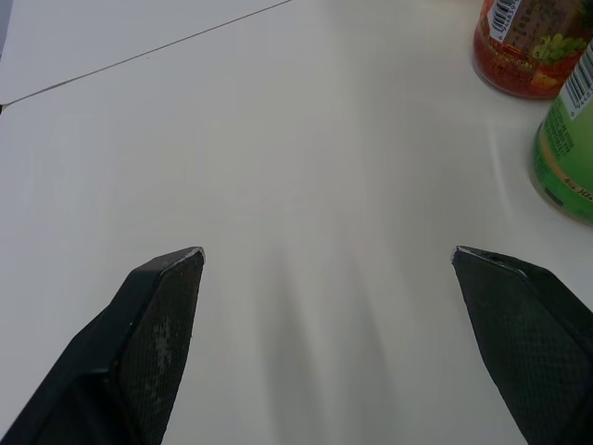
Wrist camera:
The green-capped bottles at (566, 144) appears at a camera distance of thirteen centimetres.
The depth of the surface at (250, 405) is fourteen centimetres.
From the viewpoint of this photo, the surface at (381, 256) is sixteen centimetres away.
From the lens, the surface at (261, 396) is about fifteen centimetres away.
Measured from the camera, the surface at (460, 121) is eighteen centimetres away.
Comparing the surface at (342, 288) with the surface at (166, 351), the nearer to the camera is the surface at (166, 351).
